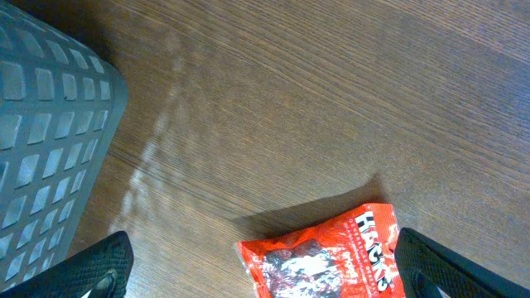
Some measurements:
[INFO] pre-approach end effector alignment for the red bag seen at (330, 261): 6.6 centimetres to the right / 15.1 centimetres down
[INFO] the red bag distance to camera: 27.5 centimetres
